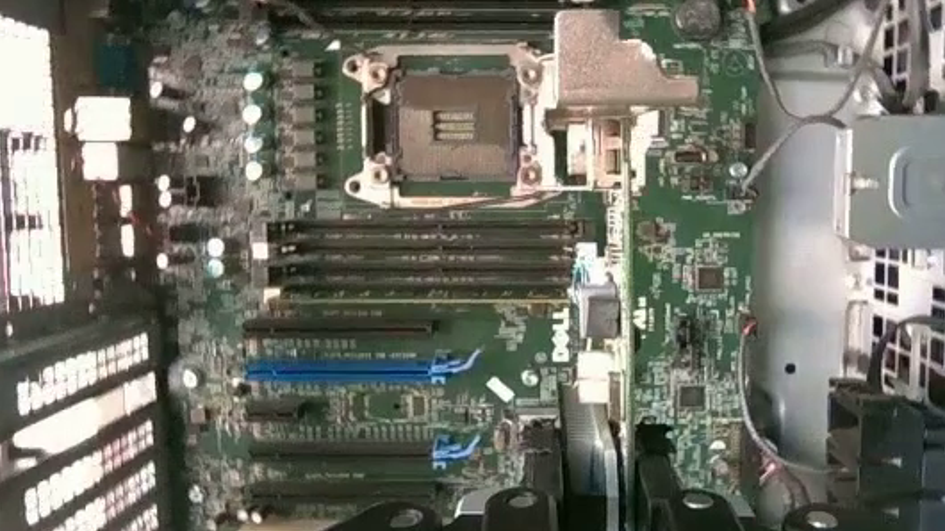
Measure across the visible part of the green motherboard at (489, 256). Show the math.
True size ≈ 28.1 cm
Edge pixels: (157, 256), (751, 256)
Size in the image = 751 - 157 = 594 px
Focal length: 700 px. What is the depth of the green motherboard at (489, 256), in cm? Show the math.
Depth = focal length × true size / size in the image = 700 × 28.1 / 594 = 33.1 cm
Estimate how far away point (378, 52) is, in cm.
32.5
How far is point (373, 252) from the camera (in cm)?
33.3
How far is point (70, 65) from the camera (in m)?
0.300
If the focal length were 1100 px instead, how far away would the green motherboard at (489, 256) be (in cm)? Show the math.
Depth = focal length × true size / size in the image = 1100 × 28.1 / 594 = 52.0 cm
